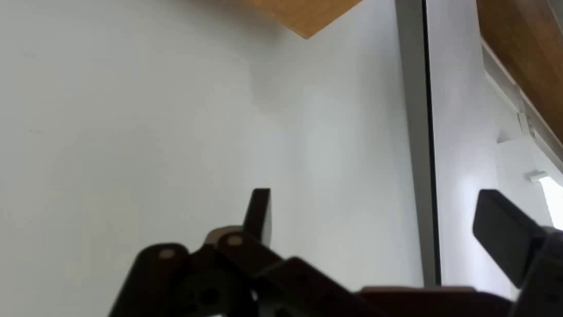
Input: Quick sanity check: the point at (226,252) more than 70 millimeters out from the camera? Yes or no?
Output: yes
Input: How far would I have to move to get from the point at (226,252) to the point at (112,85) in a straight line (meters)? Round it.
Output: 0.29 meters
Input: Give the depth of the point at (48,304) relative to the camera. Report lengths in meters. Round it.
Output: 0.29 meters
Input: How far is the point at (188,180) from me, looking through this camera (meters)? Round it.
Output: 0.38 meters
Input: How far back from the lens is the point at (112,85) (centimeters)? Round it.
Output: 35 centimeters
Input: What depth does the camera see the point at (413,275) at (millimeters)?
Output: 663 millimeters
